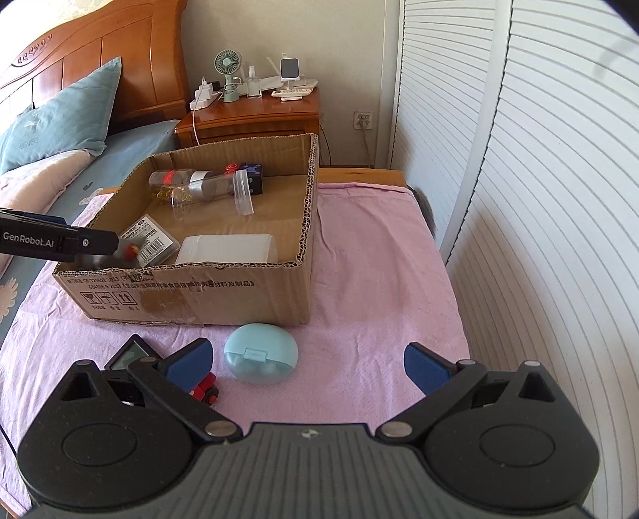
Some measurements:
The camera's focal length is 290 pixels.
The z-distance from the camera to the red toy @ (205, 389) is 8 inches.
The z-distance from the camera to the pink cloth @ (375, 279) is 11 inches.
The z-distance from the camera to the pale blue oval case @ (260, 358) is 9 inches.
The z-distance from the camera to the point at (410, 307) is 10 inches.
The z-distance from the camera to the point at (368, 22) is 34 inches.
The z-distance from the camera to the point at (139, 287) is 9 inches.
